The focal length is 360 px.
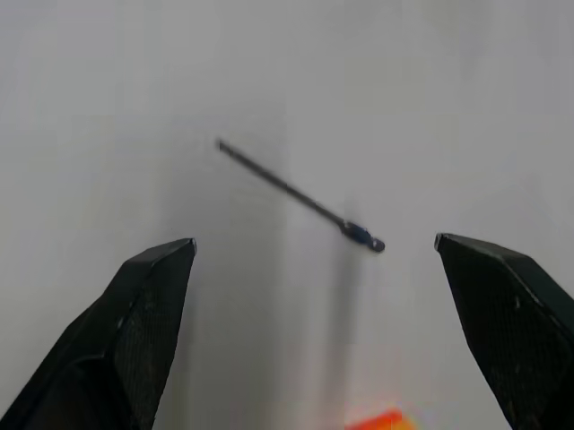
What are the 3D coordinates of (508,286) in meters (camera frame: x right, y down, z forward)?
(0.044, 0.014, 0.069)

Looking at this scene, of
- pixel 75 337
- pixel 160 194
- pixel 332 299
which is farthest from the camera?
pixel 332 299

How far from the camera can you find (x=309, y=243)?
7.09 inches

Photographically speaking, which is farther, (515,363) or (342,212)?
(342,212)

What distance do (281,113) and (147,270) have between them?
114 mm

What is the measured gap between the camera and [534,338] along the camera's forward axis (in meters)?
0.063

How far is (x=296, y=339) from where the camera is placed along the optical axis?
0.591 ft

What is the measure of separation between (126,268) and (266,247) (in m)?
0.099

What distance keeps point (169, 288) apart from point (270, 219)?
0.306 ft

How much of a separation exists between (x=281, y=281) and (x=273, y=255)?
0.044ft

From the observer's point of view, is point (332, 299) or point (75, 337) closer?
point (75, 337)

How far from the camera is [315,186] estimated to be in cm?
17.8

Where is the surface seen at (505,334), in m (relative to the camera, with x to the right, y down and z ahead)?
(0.044, 0.024, 0.070)

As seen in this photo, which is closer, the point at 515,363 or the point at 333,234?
the point at 515,363

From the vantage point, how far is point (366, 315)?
19.5cm

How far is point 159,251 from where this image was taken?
3.37 inches

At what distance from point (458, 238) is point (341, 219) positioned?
0.094 metres

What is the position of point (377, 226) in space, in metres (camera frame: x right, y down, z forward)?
(0.051, 0.006, 0.194)

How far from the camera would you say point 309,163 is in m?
0.175

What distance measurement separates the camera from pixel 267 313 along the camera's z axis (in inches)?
6.79

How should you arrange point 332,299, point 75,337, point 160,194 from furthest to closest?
1. point 332,299
2. point 160,194
3. point 75,337

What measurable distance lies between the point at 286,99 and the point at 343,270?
91 mm

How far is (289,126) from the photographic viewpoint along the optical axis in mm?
168
